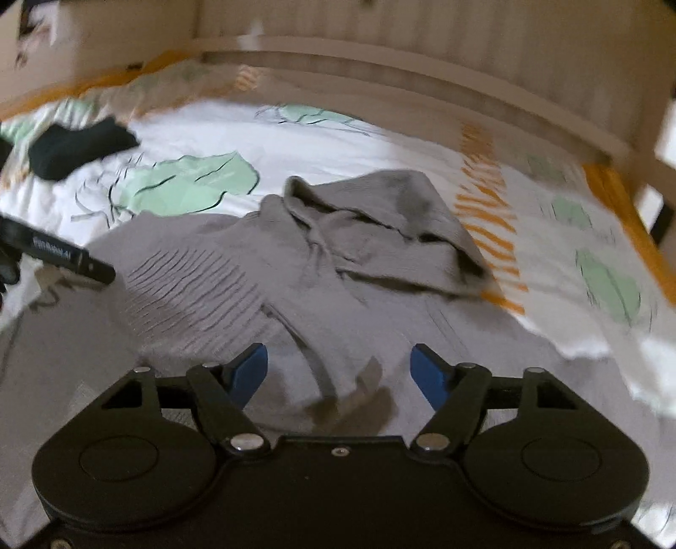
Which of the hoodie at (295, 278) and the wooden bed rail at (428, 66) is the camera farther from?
The wooden bed rail.
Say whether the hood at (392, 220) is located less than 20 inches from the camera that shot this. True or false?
True.
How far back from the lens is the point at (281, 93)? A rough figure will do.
35 inches.
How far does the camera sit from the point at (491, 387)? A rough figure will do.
3 inches.
